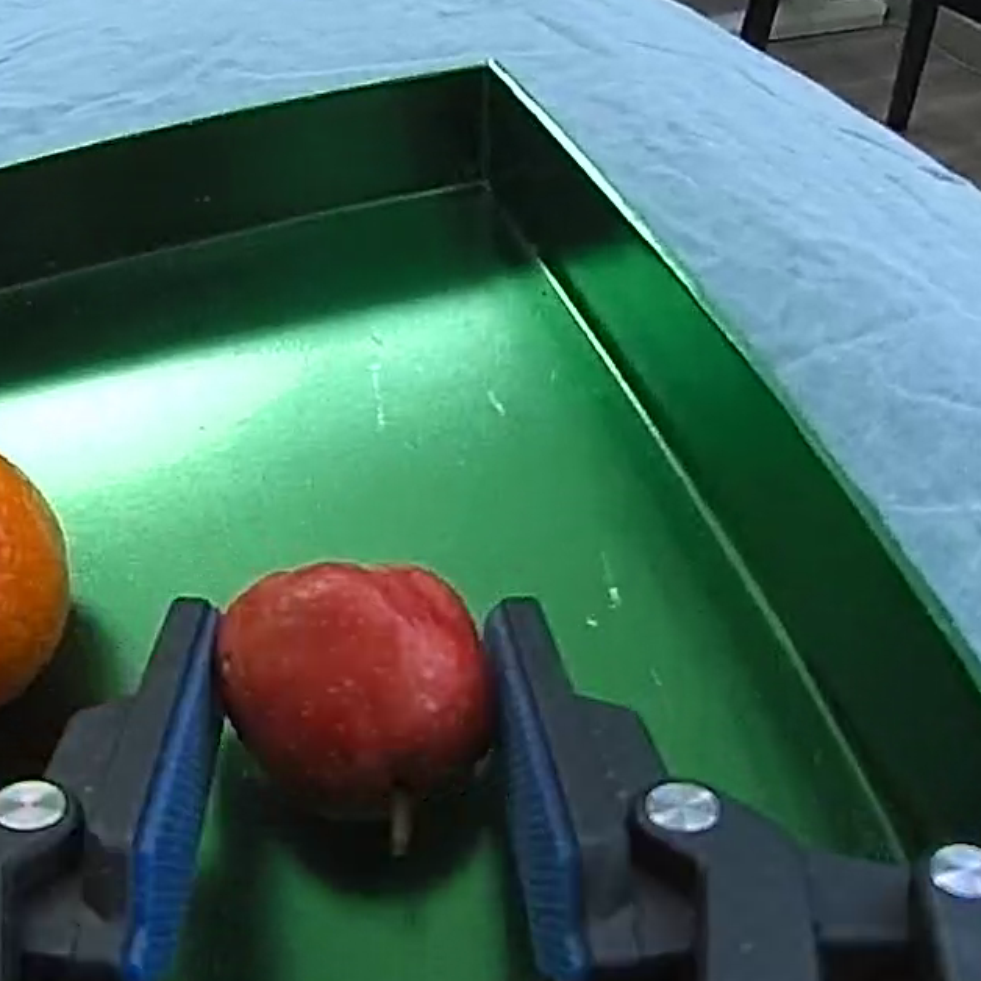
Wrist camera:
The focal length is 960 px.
[INFO] the red fruit est. width (m): 0.033
[INFO] the red fruit depth (from camera) (m): 0.099
